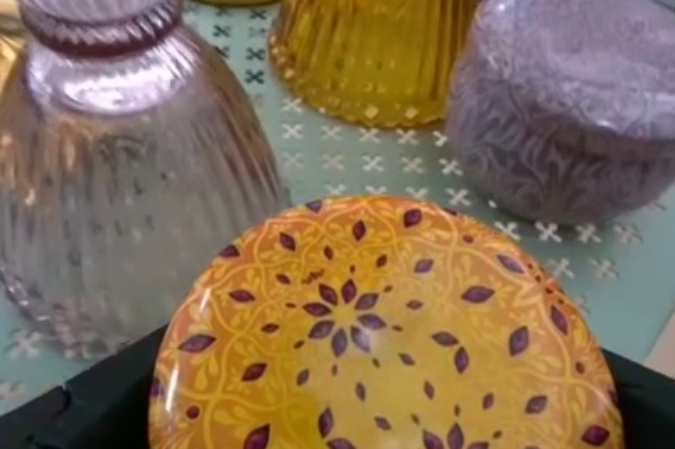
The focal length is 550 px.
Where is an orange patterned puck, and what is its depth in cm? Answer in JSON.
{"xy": [388, 385], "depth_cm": 6.4}
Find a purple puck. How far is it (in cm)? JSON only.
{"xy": [594, 98], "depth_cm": 11.7}
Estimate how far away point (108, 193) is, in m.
0.094
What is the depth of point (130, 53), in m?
0.084
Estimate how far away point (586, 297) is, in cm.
14.2
